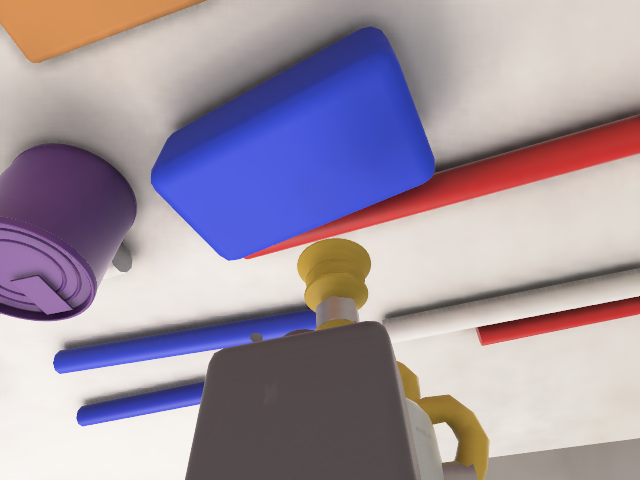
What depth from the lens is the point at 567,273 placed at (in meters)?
0.265

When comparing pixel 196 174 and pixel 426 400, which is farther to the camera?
pixel 196 174

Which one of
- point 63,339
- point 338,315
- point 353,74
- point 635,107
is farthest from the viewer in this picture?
point 63,339

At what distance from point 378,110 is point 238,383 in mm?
110

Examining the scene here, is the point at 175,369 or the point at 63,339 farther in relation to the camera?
the point at 175,369

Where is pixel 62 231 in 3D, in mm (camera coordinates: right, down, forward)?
(-105, -3, 163)

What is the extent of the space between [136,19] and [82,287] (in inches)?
4.52

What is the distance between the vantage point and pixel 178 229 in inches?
9.10

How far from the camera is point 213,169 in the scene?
0.516 ft

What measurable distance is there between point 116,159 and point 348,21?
5.08 inches

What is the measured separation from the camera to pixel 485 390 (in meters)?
0.366

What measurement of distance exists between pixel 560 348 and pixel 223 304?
26.9 cm

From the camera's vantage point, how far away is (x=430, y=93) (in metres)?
0.183

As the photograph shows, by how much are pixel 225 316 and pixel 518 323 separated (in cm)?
20.6

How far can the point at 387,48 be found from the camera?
139 millimetres

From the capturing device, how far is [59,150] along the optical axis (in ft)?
0.625

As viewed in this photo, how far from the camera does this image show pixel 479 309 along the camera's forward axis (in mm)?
269

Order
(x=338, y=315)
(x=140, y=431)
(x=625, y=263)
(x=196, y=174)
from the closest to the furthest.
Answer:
(x=338, y=315) → (x=196, y=174) → (x=625, y=263) → (x=140, y=431)

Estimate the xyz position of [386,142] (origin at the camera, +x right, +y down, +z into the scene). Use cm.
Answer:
(2.5, -3.7, 15.1)

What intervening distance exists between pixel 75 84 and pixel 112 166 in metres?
0.041

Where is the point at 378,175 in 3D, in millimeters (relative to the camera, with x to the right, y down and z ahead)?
(24, -26, 161)

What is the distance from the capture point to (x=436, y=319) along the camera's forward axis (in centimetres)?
27.4

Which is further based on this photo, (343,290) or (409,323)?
(409,323)
